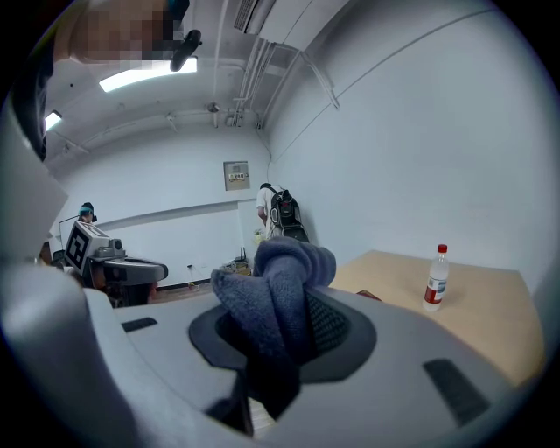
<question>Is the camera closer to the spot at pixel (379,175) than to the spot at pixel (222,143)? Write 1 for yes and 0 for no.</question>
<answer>1</answer>
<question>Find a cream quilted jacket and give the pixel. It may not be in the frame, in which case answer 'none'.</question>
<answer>none</answer>
